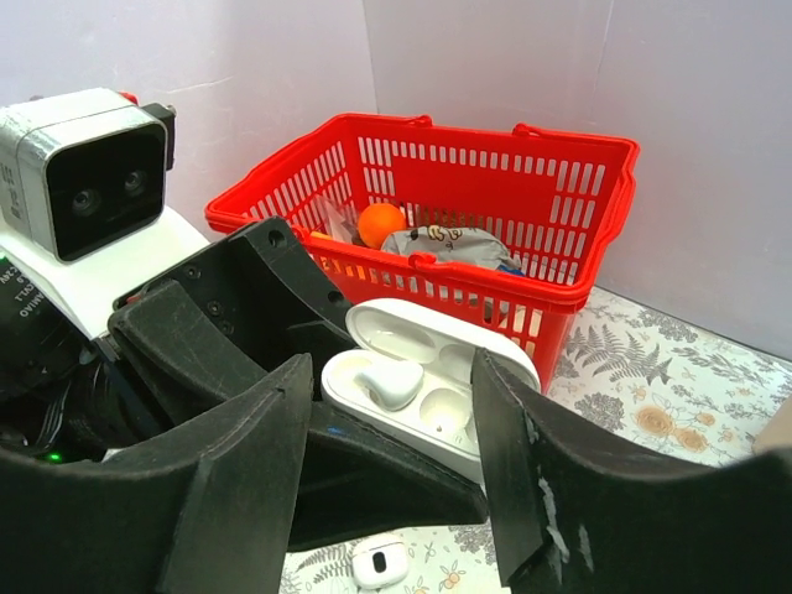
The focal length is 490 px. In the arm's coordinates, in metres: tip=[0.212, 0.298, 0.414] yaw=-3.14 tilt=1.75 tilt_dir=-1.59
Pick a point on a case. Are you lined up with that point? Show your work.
Case: pixel (427, 415)
Going straight down, the gripper lands at: (393, 372)
Error right in the picture ≈ 0.009 m
Error up in the picture ≈ -0.011 m
Picture right, in the arm's axes = (cos(yaw), sin(yaw)) = (cos(-3.14), sin(-3.14)) = (-1.000, -0.002)
Picture up, in the arm's axes = (-sin(yaw), cos(yaw)) = (0.002, -1.000)
Move = error right · picture right + error up · picture up = 0.009 · (-1.000, -0.002) + (-0.011) · (0.002, -1.000) = (-0.009, 0.011) m
Goal = tip + move = (0.212, 0.298) + (-0.009, 0.011) = (0.203, 0.309) m
Distance to move = √((-0.009)² + 0.011²) = 0.014 m
Lined up (within 0.02 m)? 0.014 < 0.02, so yes
